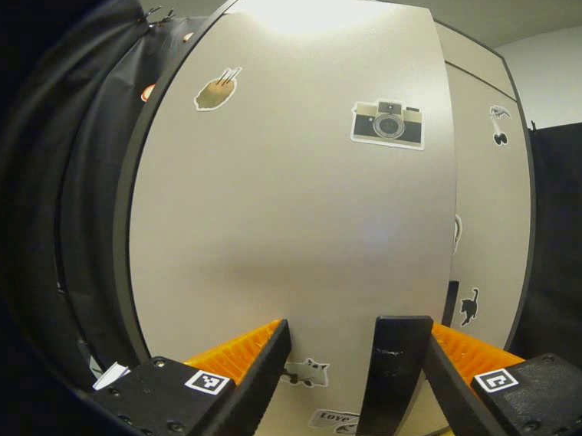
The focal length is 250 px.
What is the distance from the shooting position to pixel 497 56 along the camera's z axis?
0.814ft

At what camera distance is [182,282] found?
139mm

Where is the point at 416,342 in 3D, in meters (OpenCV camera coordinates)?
(0.065, 0.081, 0.107)

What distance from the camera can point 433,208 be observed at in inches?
4.85

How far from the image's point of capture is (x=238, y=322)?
5.25 inches

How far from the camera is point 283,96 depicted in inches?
5.60

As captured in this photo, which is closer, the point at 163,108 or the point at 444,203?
the point at 444,203

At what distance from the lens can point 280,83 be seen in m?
0.14

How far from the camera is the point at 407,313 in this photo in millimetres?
120

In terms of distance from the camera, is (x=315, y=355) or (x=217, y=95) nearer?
(x=315, y=355)

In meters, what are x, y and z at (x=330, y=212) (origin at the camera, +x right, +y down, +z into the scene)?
(0.022, -0.003, 0.132)

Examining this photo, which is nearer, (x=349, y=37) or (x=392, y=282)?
(x=392, y=282)

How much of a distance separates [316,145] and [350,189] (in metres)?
0.04

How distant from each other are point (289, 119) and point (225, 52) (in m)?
0.10

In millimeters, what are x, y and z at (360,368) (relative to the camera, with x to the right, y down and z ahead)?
(36, 107, 121)

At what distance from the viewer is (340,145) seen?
135mm

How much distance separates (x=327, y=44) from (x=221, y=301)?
8.57 inches

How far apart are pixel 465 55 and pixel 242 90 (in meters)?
0.39

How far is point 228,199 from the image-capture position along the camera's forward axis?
0.457 feet

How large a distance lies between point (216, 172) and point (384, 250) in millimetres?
110

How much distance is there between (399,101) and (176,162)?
15.3 cm
